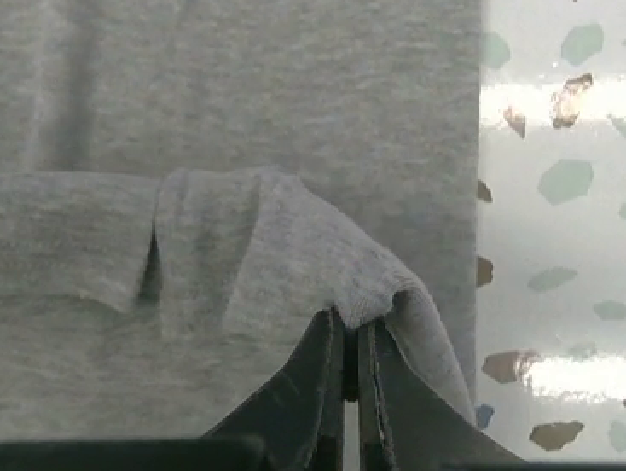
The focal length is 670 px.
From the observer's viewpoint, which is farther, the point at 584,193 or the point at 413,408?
the point at 584,193

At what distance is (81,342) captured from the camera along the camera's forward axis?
0.203 metres

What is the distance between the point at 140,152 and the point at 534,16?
0.495 ft

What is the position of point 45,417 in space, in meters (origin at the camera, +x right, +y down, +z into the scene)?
(-0.085, 0.058, 0.216)

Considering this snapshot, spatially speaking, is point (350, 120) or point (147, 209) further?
point (350, 120)

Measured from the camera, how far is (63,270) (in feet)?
0.627

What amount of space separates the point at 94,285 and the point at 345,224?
0.075 meters

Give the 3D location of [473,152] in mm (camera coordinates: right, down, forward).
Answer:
(57, -29, 236)

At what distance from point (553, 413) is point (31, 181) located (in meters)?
0.190

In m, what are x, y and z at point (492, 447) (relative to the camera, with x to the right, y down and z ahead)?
(0.021, 0.025, 0.078)

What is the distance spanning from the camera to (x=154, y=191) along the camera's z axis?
0.640 ft

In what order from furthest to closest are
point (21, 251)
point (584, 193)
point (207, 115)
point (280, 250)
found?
point (207, 115)
point (584, 193)
point (21, 251)
point (280, 250)

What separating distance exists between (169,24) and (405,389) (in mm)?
194

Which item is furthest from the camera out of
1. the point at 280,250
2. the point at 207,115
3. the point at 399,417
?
the point at 207,115

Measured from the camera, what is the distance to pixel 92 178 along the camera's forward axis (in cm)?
19.6

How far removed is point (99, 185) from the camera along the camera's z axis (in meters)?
0.194

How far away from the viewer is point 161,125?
25.5cm

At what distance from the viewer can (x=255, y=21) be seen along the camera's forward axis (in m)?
0.246

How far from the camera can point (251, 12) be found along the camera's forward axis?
246mm

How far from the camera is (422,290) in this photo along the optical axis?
0.481ft

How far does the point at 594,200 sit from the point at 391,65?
0.282ft

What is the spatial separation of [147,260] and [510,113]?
0.133 metres

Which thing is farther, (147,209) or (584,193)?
(584,193)
